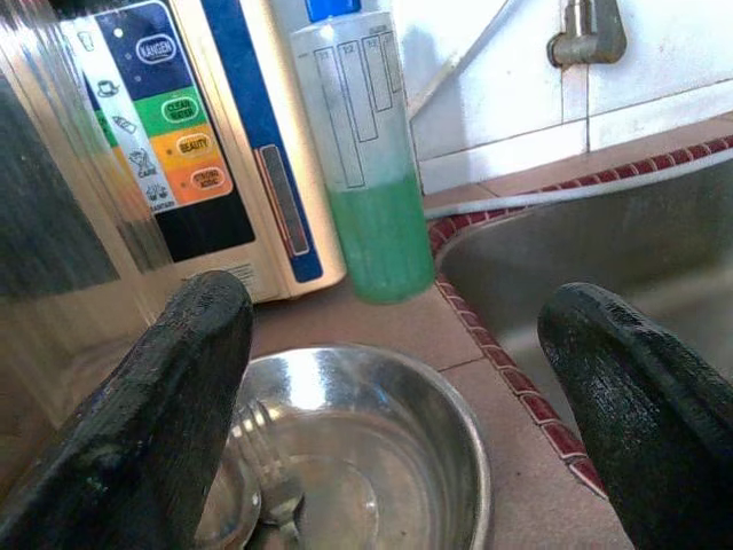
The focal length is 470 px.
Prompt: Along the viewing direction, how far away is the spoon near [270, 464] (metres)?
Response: around 0.206 m

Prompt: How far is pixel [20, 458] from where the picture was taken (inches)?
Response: around 8.5 in

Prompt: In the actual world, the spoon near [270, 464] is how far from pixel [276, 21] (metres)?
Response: around 0.226 m

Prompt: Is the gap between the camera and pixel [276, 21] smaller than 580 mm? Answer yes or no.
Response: yes

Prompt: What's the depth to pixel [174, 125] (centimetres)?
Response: around 25.2 cm

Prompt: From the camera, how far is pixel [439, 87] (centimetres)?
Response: around 45.0 cm

